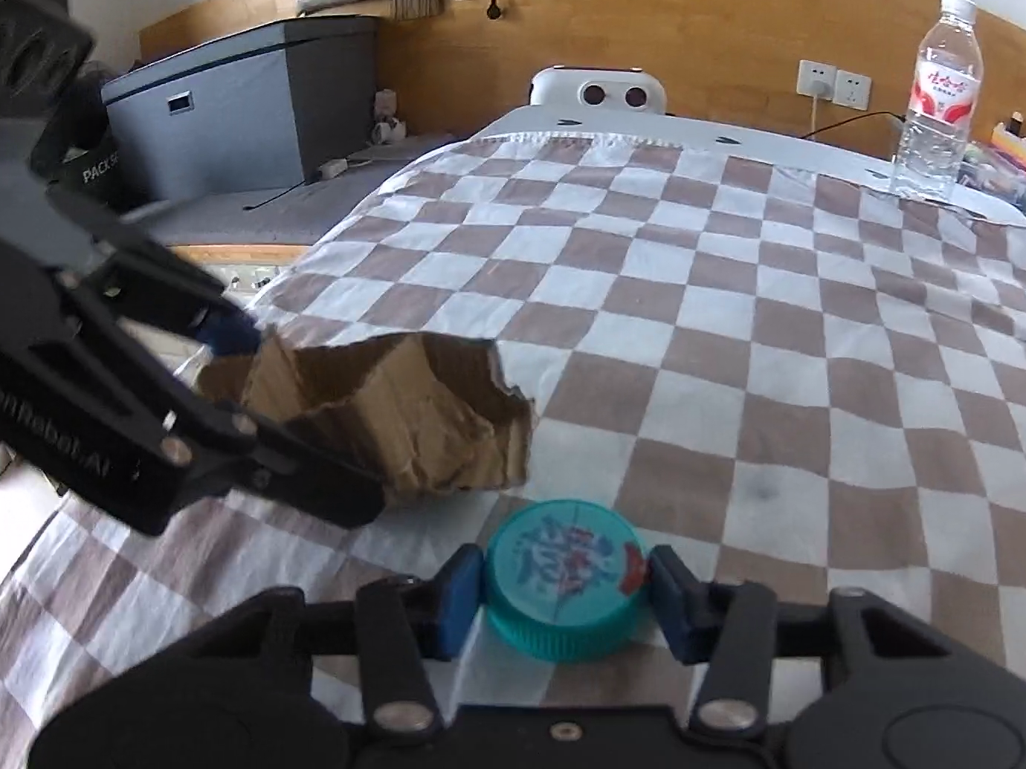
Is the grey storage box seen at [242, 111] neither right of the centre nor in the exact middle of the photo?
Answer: yes
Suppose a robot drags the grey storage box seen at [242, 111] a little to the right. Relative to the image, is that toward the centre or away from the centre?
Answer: toward the centre
